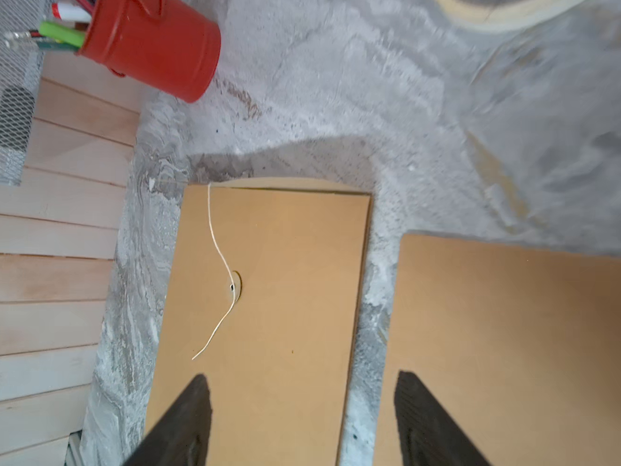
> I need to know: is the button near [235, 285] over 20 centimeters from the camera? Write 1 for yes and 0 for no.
1
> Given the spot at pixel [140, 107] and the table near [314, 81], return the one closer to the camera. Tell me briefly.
Going with the table near [314, 81].
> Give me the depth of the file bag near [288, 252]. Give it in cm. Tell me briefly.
That's 23.0 centimeters.
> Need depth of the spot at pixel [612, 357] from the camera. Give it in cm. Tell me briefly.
The spot at pixel [612, 357] sits about 11.4 centimeters away.
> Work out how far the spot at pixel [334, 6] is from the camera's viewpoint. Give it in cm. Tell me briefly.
Looks like 22.3 centimeters.
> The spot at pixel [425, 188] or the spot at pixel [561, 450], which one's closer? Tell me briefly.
Should be the spot at pixel [561, 450].
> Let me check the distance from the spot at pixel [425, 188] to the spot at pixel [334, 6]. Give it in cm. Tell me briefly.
Around 15.2 centimeters, point to point.
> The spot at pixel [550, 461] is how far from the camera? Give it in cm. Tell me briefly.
Around 12.4 centimeters.
